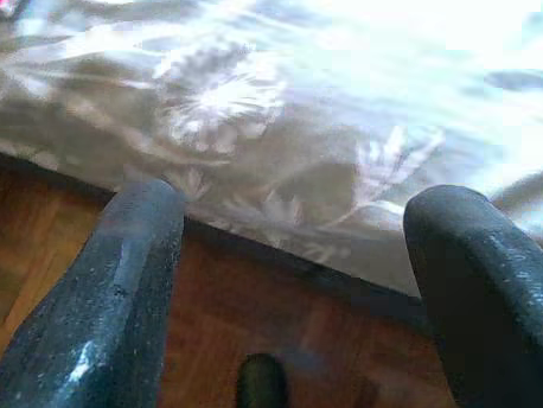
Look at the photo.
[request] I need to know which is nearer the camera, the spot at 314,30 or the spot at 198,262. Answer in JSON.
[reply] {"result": "spot at 314,30"}
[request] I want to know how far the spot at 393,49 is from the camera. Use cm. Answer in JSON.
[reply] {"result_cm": 31.6}
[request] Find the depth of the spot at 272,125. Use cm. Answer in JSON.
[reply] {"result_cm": 31.2}
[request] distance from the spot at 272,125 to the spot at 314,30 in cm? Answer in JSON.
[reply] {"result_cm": 7.1}
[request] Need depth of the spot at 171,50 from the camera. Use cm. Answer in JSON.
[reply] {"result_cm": 31.2}
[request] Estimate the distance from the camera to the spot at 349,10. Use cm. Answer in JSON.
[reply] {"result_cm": 32.0}
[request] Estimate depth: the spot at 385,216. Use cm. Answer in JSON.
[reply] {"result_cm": 31.9}
